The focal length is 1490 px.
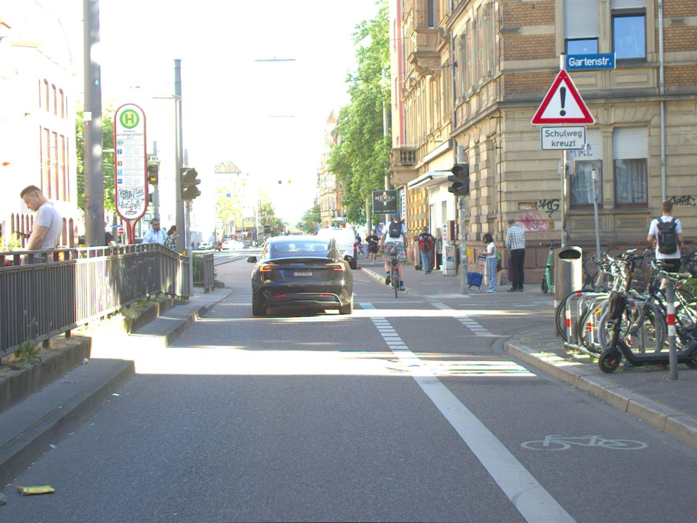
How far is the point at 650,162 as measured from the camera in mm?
38710

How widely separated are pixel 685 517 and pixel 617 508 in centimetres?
41

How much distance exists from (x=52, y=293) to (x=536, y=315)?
13.8 meters

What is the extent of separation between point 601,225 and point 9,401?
1132 inches

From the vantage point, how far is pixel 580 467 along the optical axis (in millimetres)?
9829

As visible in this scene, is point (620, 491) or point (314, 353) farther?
point (314, 353)

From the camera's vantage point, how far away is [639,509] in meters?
8.28

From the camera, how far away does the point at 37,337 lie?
13408mm

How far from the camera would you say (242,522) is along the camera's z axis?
8.10 metres

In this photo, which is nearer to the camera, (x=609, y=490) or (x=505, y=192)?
(x=609, y=490)

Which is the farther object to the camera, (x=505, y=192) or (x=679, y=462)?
(x=505, y=192)

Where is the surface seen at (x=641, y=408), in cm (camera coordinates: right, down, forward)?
(249, 124, 1272)

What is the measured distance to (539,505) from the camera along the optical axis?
8.44 meters

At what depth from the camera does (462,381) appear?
15.7 m

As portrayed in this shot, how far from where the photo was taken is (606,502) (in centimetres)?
856

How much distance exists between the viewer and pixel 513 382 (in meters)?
15.6

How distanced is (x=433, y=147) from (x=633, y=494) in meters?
56.4

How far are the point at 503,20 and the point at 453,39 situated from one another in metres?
12.3

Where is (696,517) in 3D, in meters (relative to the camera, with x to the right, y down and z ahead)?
(1.88, 1.38, 8.10)

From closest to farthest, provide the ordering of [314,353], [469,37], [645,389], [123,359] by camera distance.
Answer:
[645,389] < [123,359] < [314,353] < [469,37]

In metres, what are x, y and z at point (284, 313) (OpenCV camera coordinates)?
(-1.20, 0.96, 27.89)

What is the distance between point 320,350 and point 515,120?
20.7 meters

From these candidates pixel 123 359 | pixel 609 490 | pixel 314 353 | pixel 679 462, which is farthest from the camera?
pixel 314 353
